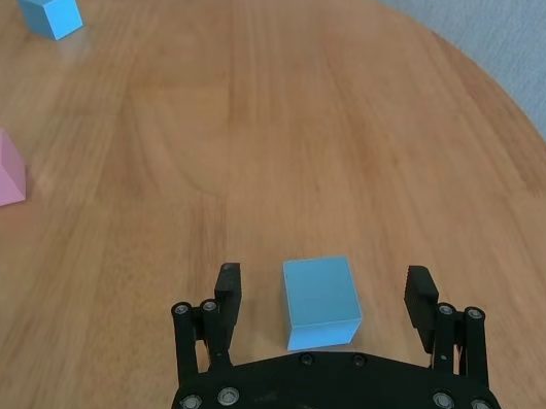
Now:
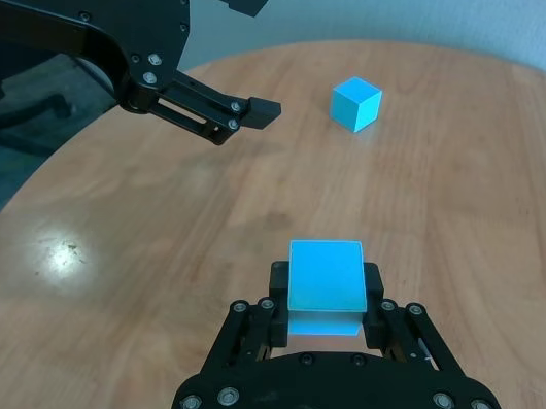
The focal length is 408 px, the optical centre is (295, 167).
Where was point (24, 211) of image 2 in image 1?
out of view
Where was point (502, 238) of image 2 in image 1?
[196, 99]
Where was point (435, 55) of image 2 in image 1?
out of view
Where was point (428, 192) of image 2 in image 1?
[128, 76]
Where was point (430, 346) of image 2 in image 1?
on the gripper
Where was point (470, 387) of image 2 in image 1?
on the gripper
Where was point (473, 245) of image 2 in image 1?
[166, 110]
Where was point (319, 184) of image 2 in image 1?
[9, 91]
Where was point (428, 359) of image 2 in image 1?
on the gripper
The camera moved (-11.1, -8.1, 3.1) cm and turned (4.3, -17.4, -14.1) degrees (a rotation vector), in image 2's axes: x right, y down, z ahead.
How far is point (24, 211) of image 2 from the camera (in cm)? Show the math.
Same point in image 1: out of view, so can't triangulate
Estimated depth ≈ 27.7 cm
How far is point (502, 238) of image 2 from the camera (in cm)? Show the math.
Same point in image 1: (196, 99)
Lens distortion: small
With the camera's turn undone = (196, 99) rotated by (-4.3, 17.4, 14.1) degrees = (336, 125)
Disparity in x = 336 - 502 = -166 px
Pixels from centre = 336 - 295 = 41 px
Depth = (focal length × move right - pixels from centre × move ahead) / disparity = (408 × (-11.1) - 41 × 3.1) / (-166) = (-4528.8 - 127.1) / (-166) = -4655.9 / (-166) = 28.0 cm
